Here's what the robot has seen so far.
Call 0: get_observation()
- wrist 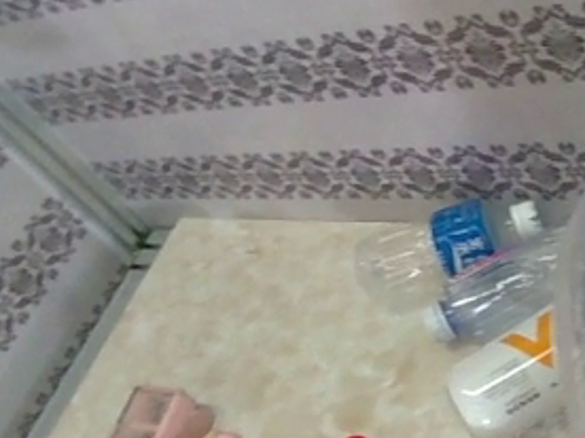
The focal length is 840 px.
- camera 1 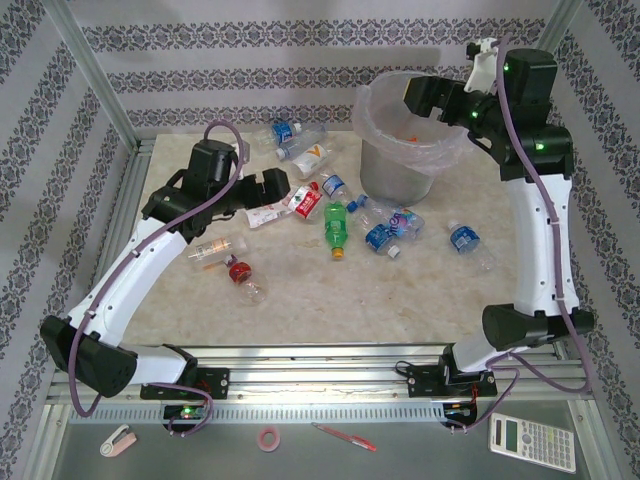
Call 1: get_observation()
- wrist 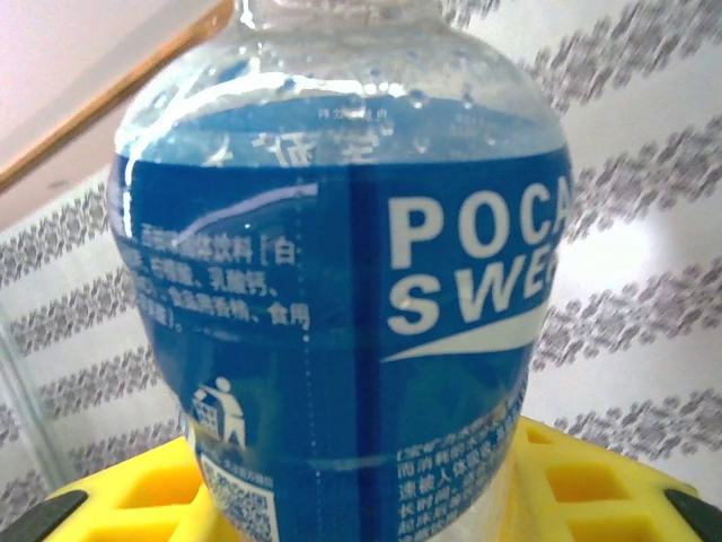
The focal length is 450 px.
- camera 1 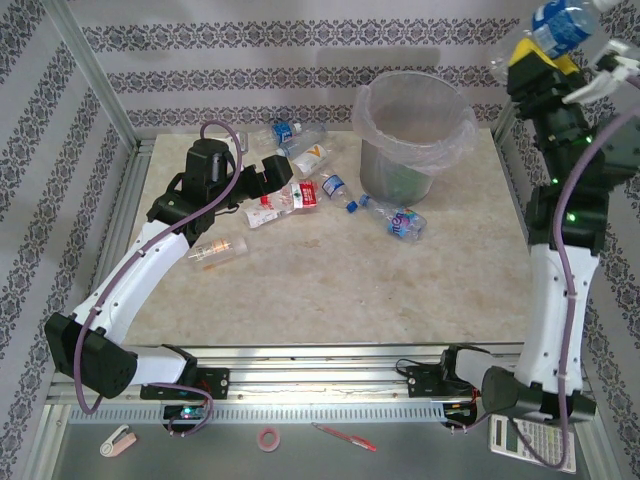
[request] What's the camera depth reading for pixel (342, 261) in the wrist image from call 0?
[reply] 833 mm
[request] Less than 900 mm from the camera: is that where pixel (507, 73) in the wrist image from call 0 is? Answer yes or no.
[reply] Yes
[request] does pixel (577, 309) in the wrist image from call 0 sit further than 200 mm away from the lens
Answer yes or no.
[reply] Yes
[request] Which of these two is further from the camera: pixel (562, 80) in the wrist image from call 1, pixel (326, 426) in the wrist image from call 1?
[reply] Pixel (562, 80) in the wrist image from call 1
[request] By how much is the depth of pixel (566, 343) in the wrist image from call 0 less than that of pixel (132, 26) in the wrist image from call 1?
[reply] 1692 mm
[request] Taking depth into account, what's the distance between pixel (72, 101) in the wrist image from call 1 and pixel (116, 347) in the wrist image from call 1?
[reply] 2218 mm
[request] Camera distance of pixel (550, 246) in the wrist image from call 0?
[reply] 649 mm
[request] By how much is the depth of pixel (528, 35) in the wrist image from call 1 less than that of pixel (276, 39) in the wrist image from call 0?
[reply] 196 mm
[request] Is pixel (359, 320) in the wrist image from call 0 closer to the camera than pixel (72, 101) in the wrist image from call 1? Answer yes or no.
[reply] Yes
